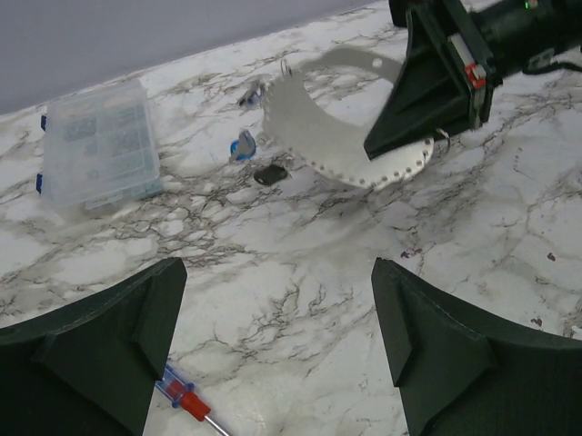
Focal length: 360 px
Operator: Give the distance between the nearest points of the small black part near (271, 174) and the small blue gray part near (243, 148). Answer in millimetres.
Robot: 28
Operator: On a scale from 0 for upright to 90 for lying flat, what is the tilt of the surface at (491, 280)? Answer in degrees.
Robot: 90
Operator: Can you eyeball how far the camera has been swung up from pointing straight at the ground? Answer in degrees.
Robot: 35
